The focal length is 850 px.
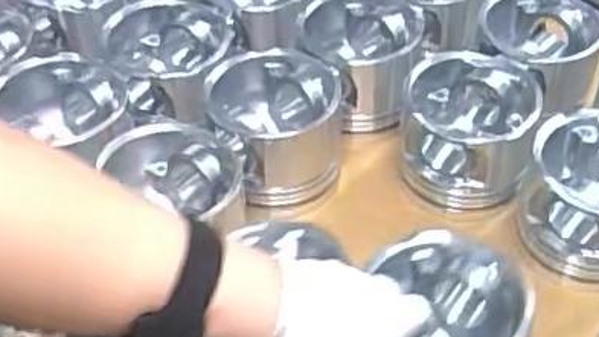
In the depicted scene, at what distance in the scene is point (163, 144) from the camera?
67.3 centimetres

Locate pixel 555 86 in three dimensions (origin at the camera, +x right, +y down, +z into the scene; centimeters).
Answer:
(22.3, -7.2, 73.5)

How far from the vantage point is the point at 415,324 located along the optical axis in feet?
1.682

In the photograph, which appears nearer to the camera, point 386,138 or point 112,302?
point 112,302

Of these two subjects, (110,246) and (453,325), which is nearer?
(110,246)

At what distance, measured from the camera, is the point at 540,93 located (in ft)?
2.291

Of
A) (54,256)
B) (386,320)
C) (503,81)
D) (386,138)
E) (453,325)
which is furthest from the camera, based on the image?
(386,138)

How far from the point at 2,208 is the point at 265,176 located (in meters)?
0.337

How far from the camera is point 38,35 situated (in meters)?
0.824

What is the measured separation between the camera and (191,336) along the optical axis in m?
0.425

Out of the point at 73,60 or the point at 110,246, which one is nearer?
the point at 110,246

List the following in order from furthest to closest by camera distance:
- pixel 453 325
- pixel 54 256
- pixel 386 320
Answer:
pixel 453 325
pixel 386 320
pixel 54 256

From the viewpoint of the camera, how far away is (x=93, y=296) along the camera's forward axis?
1.289ft

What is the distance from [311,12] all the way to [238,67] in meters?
0.102

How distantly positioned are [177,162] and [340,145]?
0.597 feet

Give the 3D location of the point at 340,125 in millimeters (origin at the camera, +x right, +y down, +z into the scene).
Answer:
(38, -39, 780)

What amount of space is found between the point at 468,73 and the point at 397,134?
0.330ft

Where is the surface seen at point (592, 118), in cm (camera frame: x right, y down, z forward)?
(23.7, -4.1, 68.0)

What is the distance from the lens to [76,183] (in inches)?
15.65

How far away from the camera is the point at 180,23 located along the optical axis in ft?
2.595

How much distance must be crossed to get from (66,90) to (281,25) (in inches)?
7.95

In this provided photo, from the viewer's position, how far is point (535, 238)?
0.684 m

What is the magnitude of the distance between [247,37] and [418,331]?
0.391 m
